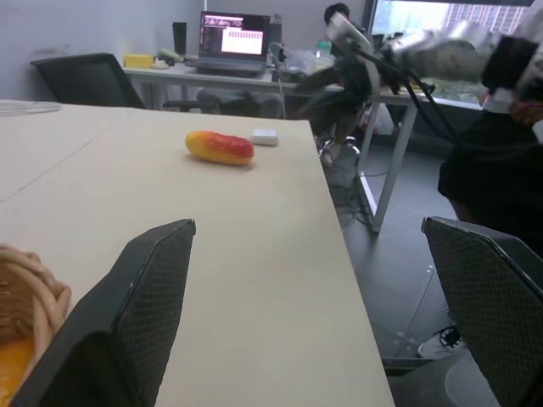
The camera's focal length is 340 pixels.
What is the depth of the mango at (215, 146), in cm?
55.7
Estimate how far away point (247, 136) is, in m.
0.68
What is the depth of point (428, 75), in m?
0.41
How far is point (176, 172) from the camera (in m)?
0.50
